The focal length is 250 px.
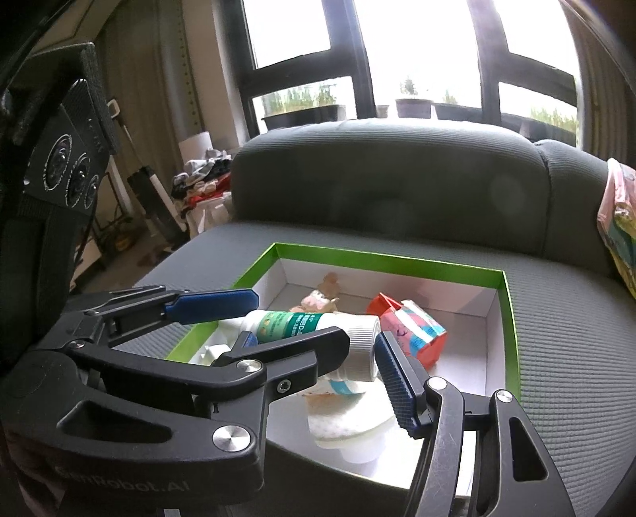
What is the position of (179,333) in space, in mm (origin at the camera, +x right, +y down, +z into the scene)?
(-191, 86, 298)

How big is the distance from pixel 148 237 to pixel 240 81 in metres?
1.56

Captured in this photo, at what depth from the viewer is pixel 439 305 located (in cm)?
25.4

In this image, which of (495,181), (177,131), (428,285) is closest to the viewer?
(428,285)

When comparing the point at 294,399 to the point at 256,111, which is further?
the point at 256,111

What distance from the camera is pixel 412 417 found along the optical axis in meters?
0.07

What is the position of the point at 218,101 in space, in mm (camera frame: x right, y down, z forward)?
(-537, -928, 1021)

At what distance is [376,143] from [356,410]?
0.45 meters

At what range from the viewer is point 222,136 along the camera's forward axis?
45.76 inches

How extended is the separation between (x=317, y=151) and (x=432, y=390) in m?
0.52

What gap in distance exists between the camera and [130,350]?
275 millimetres

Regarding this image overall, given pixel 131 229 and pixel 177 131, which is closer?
pixel 177 131

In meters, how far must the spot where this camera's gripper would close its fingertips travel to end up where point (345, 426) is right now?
0.06

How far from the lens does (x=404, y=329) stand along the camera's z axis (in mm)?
192

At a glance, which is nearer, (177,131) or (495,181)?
(495,181)

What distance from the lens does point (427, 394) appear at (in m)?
0.07

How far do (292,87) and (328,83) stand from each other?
0.20 m

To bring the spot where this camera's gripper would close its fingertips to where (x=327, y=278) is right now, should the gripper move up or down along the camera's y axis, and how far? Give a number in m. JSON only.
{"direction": "up", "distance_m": 0.028}

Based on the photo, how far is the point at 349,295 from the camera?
0.31 m

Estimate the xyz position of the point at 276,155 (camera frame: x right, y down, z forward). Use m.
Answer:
(-0.097, -0.277, 0.536)

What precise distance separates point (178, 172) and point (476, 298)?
5.216 feet

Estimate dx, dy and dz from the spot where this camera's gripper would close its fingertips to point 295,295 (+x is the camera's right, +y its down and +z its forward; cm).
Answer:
(-2.9, -0.4, 19.8)

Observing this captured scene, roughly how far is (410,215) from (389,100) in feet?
2.90

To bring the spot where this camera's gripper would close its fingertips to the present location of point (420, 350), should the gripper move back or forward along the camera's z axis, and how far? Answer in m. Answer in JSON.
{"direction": "forward", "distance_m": 0.047}

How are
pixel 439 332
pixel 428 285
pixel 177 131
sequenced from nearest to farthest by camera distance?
pixel 439 332 → pixel 428 285 → pixel 177 131

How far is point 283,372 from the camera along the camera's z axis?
6.8 centimetres

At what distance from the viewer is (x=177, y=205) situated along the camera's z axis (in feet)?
2.32
